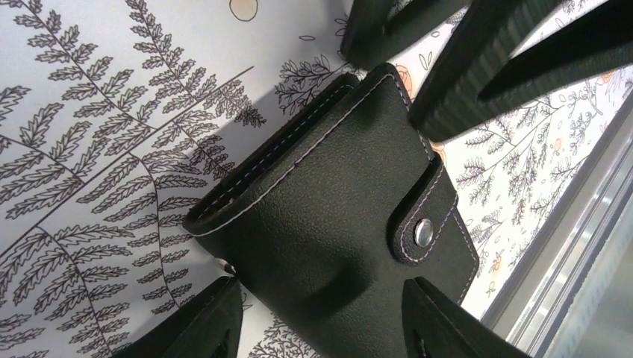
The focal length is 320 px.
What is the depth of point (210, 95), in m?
0.088
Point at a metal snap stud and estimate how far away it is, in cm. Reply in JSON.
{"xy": [422, 233], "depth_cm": 11.1}
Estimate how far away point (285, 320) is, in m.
0.099
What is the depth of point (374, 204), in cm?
10.1
